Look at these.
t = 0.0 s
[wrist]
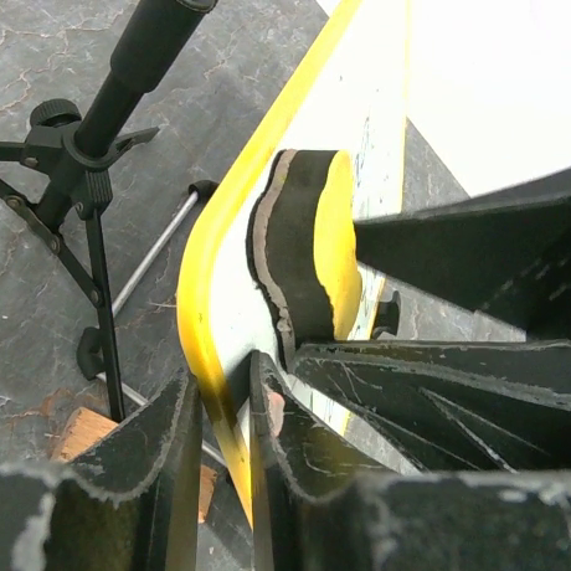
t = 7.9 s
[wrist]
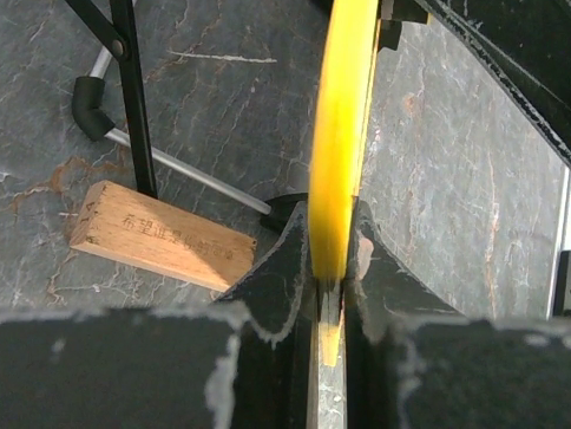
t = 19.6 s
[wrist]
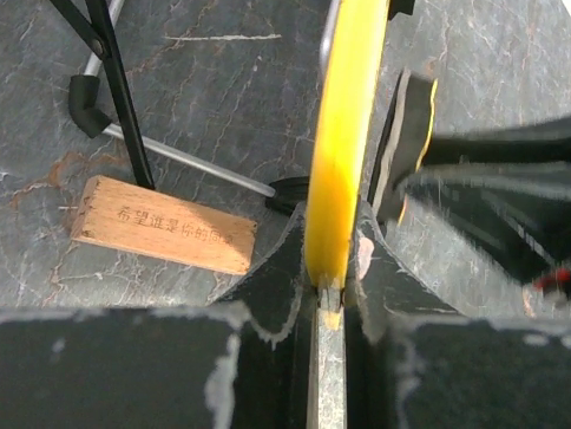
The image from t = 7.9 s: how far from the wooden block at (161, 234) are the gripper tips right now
The fingertips are 87 millimetres from the wooden block at (161, 234).
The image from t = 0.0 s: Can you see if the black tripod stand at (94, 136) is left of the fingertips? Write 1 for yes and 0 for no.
1
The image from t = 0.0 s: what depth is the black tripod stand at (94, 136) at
About 208 millimetres from the camera.
